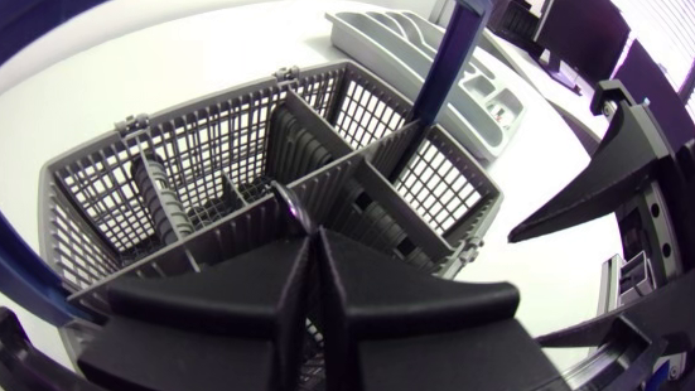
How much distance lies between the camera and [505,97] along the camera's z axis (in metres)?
0.518

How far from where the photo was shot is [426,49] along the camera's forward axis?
530mm

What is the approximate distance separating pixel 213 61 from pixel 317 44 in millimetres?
187

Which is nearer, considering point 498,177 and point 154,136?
point 154,136

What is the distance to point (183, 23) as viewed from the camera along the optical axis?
1.283 ft

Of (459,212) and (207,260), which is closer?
(207,260)

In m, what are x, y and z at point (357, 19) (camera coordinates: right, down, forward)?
(0.026, -0.323, 0.458)

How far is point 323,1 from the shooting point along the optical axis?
60.6 cm

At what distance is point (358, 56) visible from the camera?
42.7cm

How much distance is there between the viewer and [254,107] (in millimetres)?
167

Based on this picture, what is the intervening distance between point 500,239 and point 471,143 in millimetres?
138

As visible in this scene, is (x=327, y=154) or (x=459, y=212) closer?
(x=327, y=154)

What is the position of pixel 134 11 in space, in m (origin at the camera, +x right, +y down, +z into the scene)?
(-0.378, -0.325, 0.326)

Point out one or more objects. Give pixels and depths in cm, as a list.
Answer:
- spoon (292,203): 10.3 cm
- cutlery basket (194,149): 15.9 cm

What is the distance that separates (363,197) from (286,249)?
97 millimetres

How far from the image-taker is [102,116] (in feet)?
0.769

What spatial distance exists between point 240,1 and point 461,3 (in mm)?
592

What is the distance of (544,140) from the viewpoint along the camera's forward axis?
51.1cm
